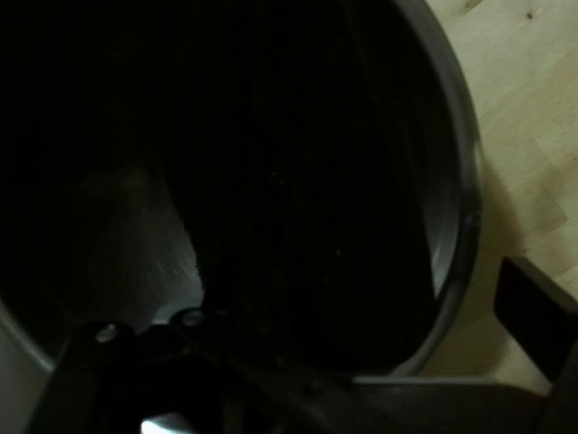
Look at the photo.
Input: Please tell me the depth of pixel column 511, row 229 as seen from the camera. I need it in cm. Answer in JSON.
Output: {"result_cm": 26.6}
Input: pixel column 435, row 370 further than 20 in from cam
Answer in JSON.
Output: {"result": false}
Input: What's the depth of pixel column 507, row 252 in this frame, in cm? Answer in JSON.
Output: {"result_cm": 26.9}
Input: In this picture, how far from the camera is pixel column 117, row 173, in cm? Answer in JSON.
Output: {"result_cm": 26.3}
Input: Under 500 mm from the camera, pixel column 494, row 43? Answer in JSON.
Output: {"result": true}
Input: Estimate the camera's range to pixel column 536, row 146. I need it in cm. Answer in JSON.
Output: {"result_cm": 25.2}
